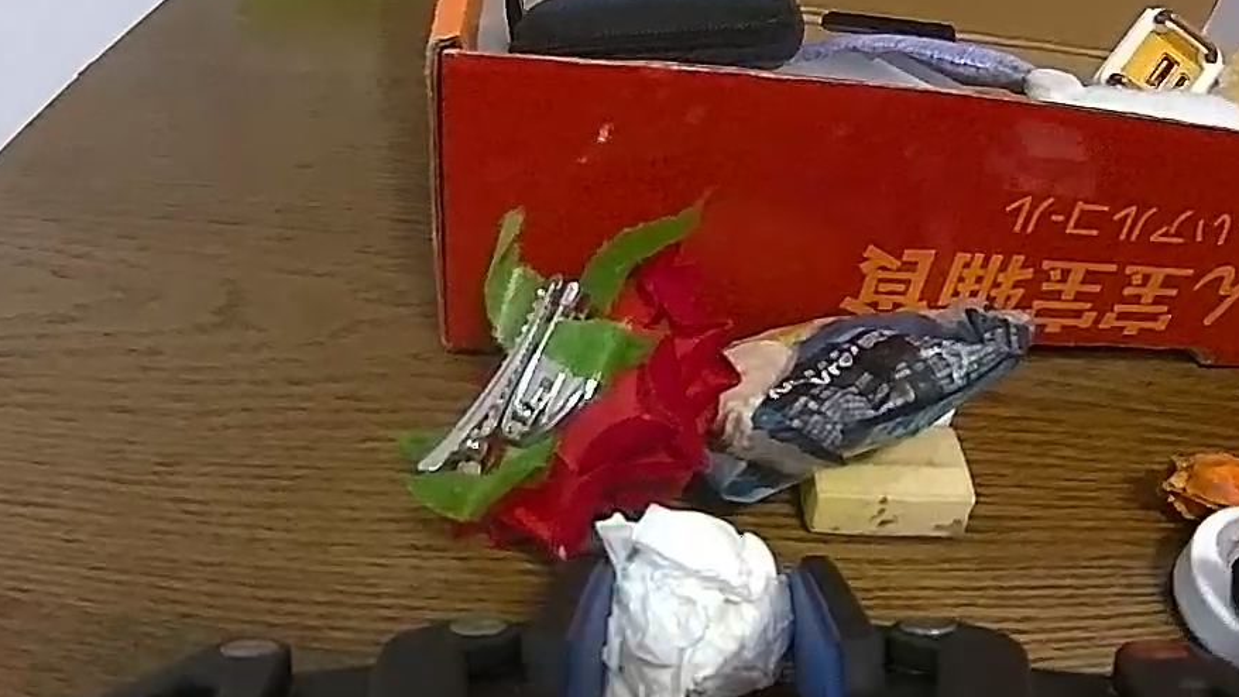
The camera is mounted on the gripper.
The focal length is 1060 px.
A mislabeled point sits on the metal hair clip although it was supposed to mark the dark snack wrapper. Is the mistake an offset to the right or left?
left
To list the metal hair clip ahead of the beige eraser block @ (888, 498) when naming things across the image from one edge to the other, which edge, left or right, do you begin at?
left
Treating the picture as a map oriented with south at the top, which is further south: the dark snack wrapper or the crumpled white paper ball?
the dark snack wrapper
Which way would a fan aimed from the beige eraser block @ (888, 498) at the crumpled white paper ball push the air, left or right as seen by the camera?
left
